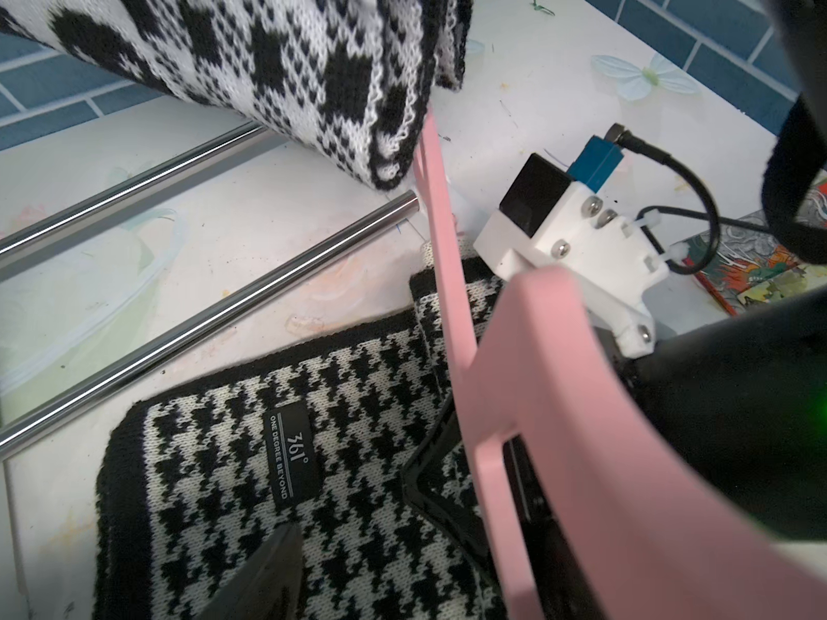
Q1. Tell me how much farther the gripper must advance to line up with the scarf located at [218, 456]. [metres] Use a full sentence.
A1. Depth-wise, along the approach, the scarf located at [218, 456] lies in front of the fingers by 0.099 metres.

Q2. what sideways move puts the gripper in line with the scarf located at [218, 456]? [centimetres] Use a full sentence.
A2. The side offset from the fingertips to the scarf located at [218, 456] works out to 13.1 centimetres to the left.

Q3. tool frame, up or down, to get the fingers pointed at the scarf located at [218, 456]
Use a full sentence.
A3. For pointing at the scarf located at [218, 456], the required vertical shift in the tool frame is down.

